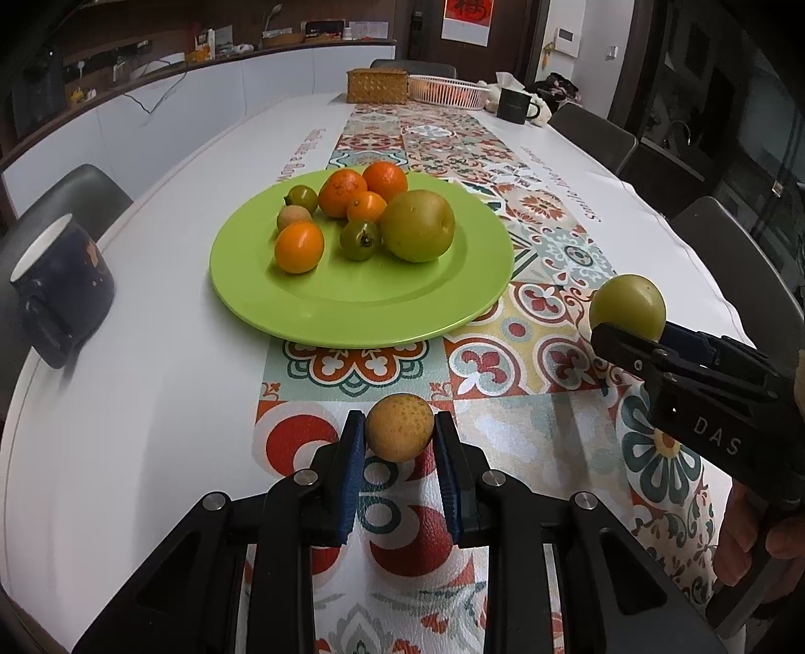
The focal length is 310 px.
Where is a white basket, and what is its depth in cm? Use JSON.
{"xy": [448, 91], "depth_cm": 63.3}
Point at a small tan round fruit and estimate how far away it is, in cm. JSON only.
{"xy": [399, 428], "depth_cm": 10.6}
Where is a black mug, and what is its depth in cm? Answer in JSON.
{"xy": [513, 106], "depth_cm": 61.2}
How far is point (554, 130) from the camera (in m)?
0.68
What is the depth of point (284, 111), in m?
0.58
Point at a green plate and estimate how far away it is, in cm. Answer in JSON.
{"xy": [352, 307], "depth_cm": 17.2}
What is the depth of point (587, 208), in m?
0.33
